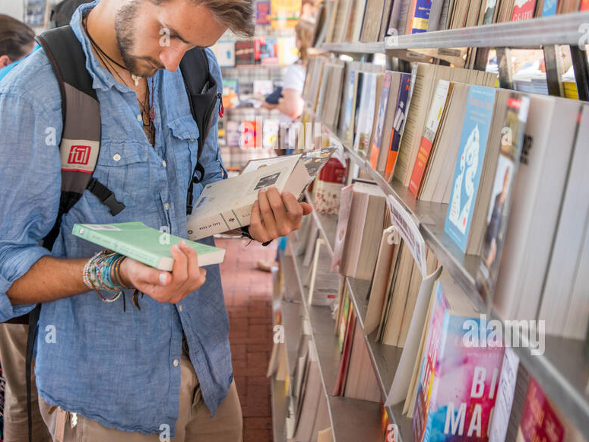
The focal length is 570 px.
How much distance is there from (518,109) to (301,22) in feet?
13.2

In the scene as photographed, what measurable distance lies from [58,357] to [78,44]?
2.51ft

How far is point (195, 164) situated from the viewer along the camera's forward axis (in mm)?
1615

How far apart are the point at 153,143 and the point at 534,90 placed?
96 cm

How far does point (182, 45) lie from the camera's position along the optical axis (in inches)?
53.0

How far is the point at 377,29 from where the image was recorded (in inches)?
84.1

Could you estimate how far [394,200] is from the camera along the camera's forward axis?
4.28 feet

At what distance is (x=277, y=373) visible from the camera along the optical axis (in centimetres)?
355

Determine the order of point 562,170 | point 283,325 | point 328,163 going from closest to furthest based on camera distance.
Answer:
point 562,170 < point 328,163 < point 283,325

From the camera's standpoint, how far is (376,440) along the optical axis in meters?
1.66

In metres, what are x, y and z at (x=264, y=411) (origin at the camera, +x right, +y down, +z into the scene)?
(-0.18, 1.11, 3.46)

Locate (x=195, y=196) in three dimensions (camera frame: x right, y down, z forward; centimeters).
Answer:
(-30, -7, 171)

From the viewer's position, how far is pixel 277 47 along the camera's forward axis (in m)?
6.34

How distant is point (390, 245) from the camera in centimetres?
157

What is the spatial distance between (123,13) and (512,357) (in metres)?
1.12

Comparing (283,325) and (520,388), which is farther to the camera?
(283,325)

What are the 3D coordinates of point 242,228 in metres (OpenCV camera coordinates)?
(-0.14, 0.02, 1.58)

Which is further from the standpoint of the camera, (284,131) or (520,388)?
(284,131)

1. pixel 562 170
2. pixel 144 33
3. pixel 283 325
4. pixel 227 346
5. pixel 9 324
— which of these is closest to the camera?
pixel 562 170

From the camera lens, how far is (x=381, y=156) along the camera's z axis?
64.3 inches

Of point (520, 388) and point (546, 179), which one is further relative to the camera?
point (520, 388)

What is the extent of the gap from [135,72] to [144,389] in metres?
0.78

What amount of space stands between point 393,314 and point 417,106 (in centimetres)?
56
